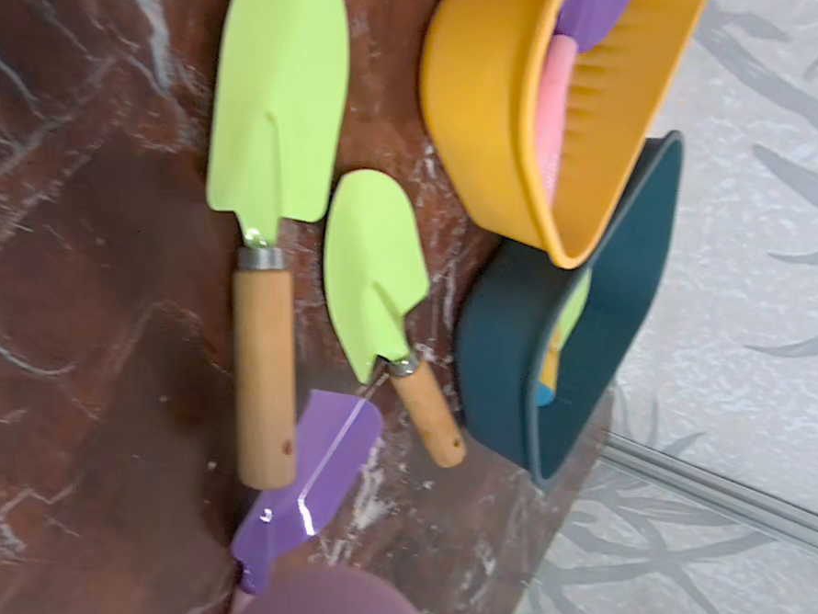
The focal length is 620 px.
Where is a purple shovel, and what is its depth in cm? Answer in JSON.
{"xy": [339, 425], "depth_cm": 29.6}
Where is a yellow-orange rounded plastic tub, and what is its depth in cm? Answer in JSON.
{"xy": [493, 23], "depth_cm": 25.5}
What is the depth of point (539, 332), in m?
0.355
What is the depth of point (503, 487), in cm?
58.9
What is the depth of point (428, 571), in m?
0.505
